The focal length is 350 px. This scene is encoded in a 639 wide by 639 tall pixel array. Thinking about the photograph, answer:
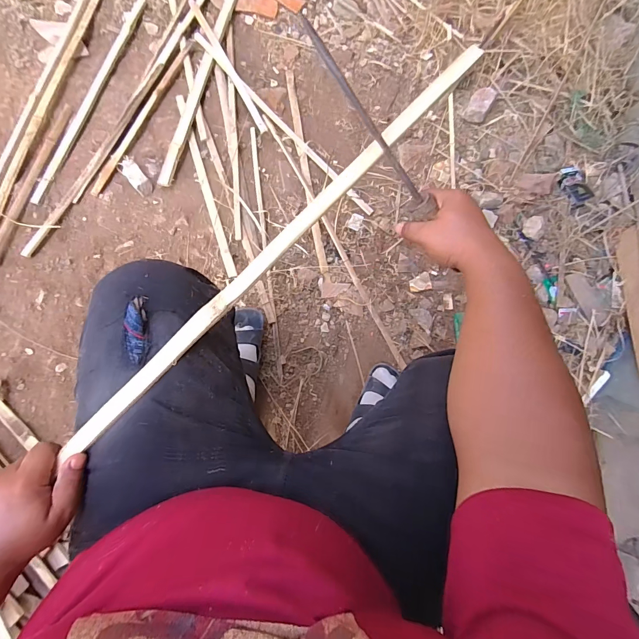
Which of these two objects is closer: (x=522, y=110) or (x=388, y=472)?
(x=388, y=472)

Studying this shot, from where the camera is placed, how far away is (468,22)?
110.3 centimetres

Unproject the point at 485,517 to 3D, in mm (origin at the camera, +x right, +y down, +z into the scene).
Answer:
(126, 150, 266)

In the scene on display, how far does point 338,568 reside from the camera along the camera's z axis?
0.306m

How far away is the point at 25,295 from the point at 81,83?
65.3 centimetres

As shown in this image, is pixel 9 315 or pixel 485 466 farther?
pixel 9 315

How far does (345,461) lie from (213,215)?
72.3cm

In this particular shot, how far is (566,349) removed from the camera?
850 mm

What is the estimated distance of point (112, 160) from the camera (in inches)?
36.77

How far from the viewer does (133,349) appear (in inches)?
14.66

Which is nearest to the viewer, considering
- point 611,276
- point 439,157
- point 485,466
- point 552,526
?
point 552,526

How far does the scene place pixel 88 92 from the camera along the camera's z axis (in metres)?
1.015

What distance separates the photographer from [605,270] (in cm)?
89.2

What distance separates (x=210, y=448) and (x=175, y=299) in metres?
0.174

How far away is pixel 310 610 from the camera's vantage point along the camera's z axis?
0.263m

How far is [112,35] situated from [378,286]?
1.132 meters

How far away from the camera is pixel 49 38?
105.8cm

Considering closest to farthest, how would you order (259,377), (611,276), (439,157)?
(259,377) < (611,276) < (439,157)

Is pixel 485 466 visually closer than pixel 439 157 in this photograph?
Yes

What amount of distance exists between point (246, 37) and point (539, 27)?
2.953ft

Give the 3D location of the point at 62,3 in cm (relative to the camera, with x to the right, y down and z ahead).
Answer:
(-79.6, -97.9, 108.9)

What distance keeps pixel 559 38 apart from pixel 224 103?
1.028 meters

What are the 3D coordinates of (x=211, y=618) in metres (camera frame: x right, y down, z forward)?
(-0.075, 0.207, 0.244)
